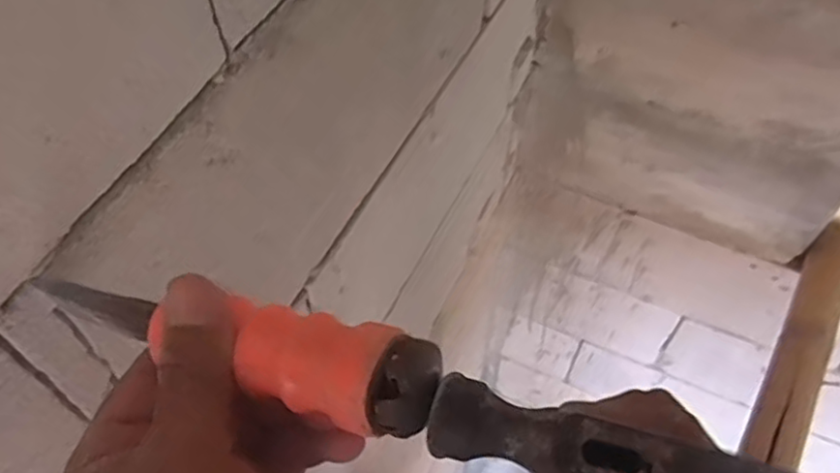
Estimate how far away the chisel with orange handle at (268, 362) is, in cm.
23.1
